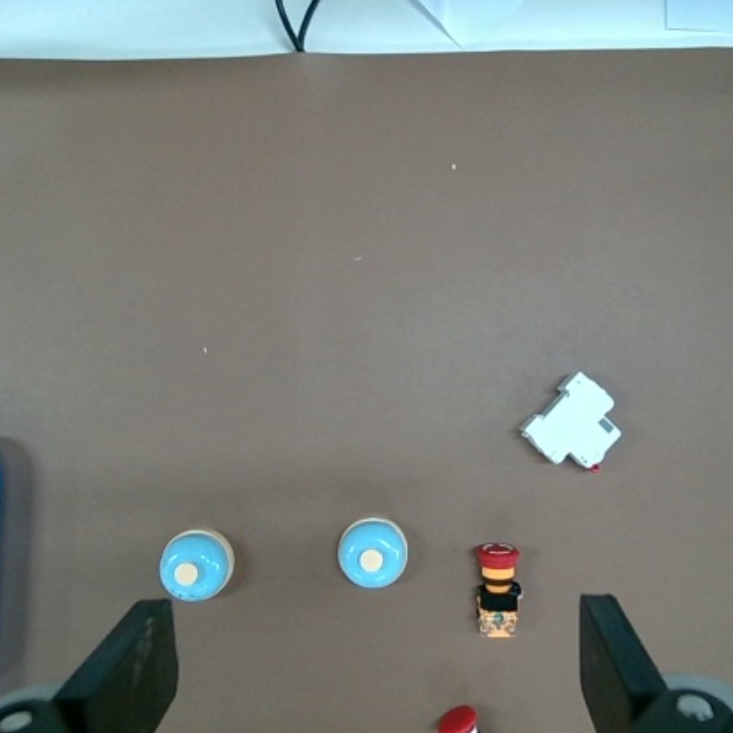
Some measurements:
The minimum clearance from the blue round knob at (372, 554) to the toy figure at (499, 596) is 2.5 inches.
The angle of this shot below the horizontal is 85°.
